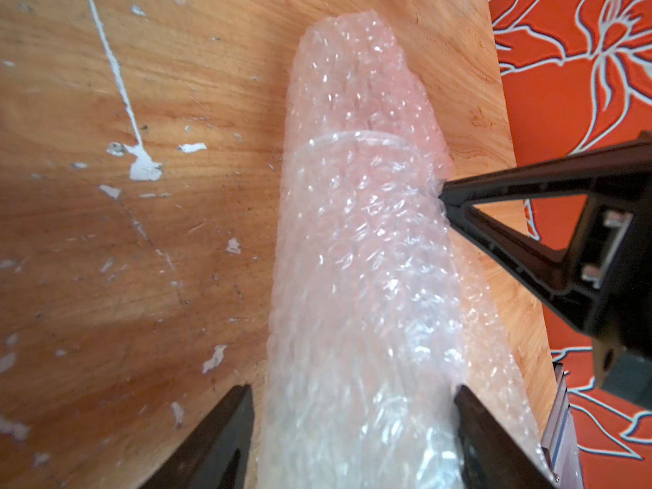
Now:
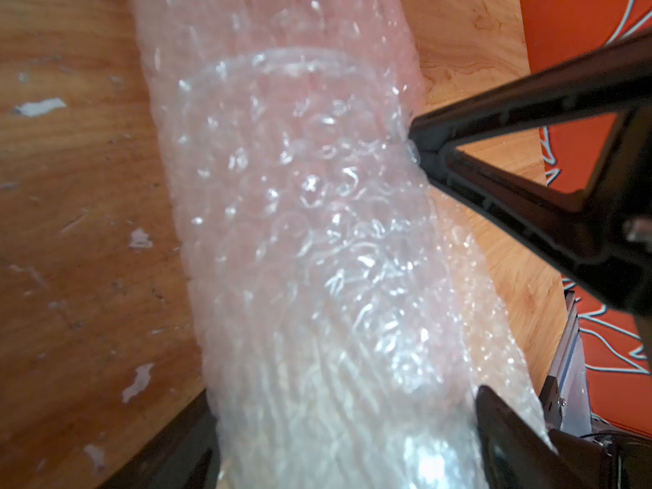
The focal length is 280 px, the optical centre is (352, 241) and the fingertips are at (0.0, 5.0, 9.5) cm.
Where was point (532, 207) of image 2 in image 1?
[524, 253]
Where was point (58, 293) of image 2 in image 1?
[179, 275]
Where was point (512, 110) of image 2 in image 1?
[510, 186]
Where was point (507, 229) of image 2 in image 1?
[504, 265]
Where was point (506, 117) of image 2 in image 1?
[506, 190]
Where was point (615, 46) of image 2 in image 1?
[573, 157]
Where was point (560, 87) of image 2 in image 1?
[538, 177]
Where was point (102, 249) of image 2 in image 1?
[210, 249]
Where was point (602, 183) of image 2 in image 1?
[572, 243]
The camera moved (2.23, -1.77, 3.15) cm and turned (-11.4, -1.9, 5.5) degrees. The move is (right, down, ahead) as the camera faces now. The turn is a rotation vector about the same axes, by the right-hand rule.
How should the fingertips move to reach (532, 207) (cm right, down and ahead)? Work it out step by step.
Match in image 1: (524, 253)
Lens distortion: small, but non-square pixels can throw off triangulation
Estimated depth ≈ 10.1 cm
Right of the camera = (x − centre x) × depth / focal length = (532 − 352) × 10.1 / 280 = 6.5 cm
Down from the camera = (y − centre y) × depth / focal length = (207 − 241) × 10.1 / 280 = -1.2 cm
Offset = (right, down, depth) − fingertips = (6.5, -1.2, 10.1) − (0.0, 5.0, 9.5) = (6.5, -6.2, 0.6) cm
Between the fingers? no
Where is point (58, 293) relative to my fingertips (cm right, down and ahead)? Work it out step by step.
Match in image 1: (179, 275)
Lens distortion: small
Corrected for the turn = (179, 275) rotated by (11.4, 1.9, -5.5) degrees = (194, 235)
Shift in x = 194 − 58 = 136 px
Pixels from centre = 194 − 352 = -158 px
Depth = (focal length × move right − pixels from centre × move ahead) / shift = (280 × 2.23 − (-158) × 3.15) / 136 = (624.4 − (-497.7)) / 136 = 1122.1 / 136 = 8.3 cm
Right of the camera = (x − centre x) × depth / focal length = (58 − 352) × 8.3 / 280 = -8.7 cm
Down from the camera = (y − centre y) × depth / focal length = (293 − 241) × 8.3 / 280 = 1.5 cm
Offset = (right, down, depth) − fingertips = (-8.7, 1.5, 8.3) − (0.0, 5.0, 9.5) = (-8.7, -3.5, -1.2) cm
Between the fingers? no
